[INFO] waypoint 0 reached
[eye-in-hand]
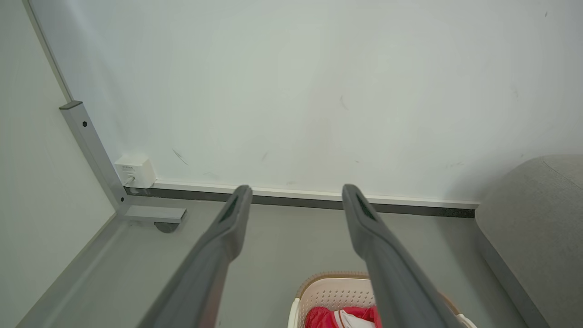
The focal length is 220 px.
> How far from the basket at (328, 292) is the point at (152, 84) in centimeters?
65.4
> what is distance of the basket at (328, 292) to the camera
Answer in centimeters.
44.4
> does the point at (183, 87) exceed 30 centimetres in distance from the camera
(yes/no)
yes
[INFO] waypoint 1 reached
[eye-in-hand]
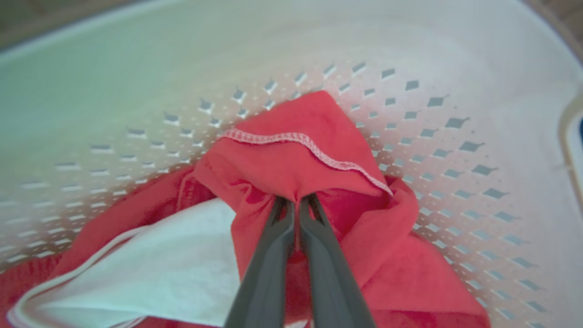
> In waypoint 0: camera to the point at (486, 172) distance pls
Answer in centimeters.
66.7
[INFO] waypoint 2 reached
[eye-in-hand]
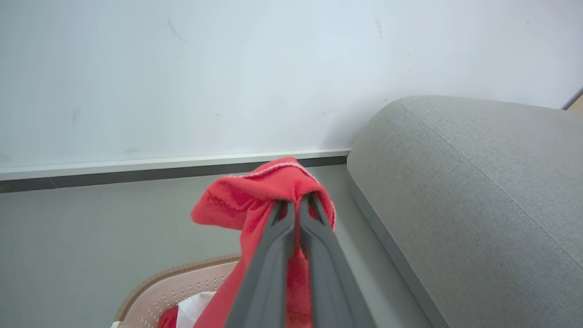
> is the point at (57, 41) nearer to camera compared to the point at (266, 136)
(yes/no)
yes
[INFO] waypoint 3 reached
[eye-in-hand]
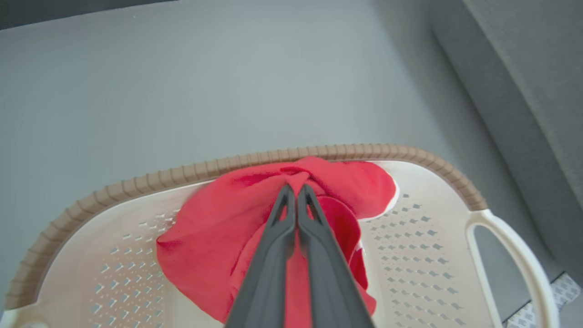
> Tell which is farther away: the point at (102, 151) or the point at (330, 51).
point at (330, 51)
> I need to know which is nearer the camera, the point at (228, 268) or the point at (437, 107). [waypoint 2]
point at (228, 268)
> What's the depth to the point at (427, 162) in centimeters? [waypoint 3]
15.2
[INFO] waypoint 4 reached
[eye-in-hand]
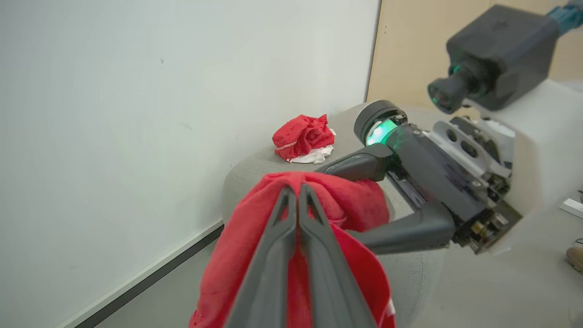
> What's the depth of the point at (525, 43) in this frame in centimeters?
7.5
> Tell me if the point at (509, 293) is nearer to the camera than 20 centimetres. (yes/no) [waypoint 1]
yes
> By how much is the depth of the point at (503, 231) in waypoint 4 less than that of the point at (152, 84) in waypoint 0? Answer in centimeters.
46.6
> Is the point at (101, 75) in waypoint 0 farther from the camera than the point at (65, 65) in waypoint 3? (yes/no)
yes
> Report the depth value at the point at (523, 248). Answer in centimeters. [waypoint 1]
9.4
